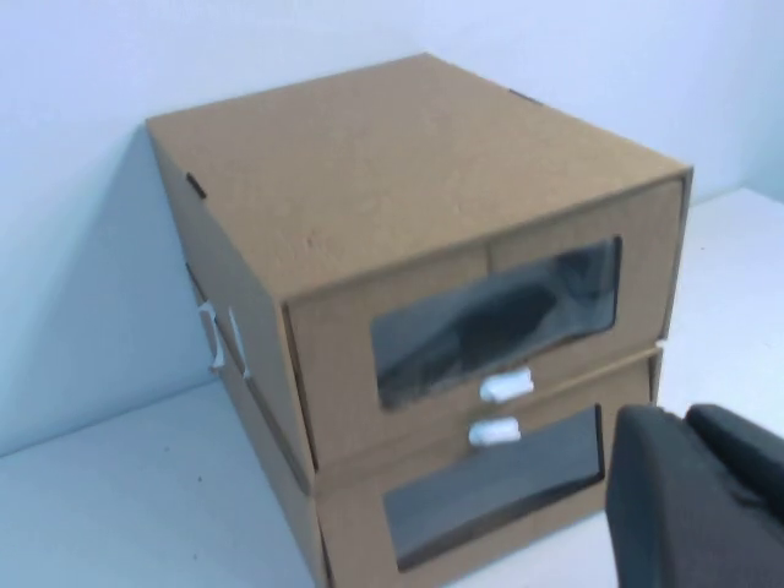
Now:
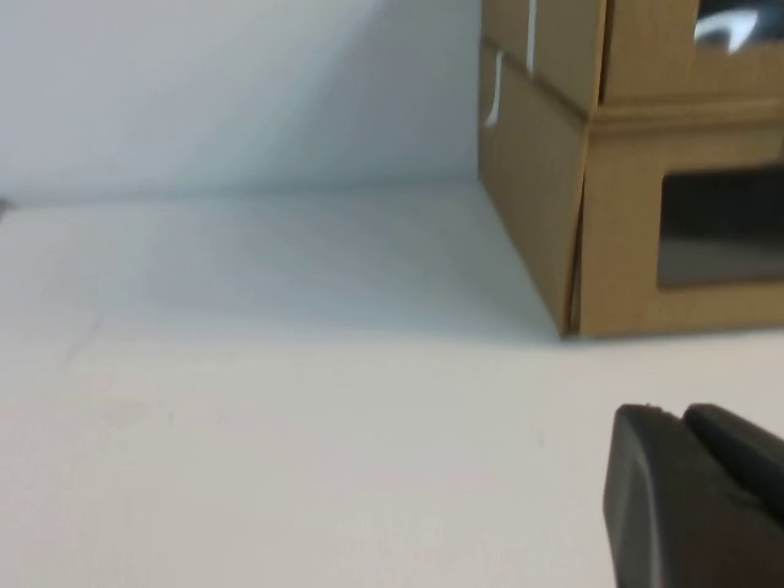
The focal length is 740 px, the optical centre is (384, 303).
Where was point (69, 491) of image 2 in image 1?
out of view
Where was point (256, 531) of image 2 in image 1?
out of view
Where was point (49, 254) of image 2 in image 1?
out of view
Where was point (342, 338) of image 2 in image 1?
out of view
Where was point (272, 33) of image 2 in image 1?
out of view
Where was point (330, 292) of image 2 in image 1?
out of view
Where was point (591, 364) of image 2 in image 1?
out of view
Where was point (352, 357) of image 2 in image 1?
out of view
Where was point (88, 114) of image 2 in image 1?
out of view
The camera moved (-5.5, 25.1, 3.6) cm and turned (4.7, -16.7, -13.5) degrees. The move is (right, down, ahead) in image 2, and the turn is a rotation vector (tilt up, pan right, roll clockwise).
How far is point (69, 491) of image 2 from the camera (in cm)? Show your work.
Same point in image 1: out of view, so can't triangulate
Depth ~ 28.1 cm
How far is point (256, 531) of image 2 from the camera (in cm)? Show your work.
Same point in image 1: out of view, so can't triangulate
Depth ~ 26.2 cm
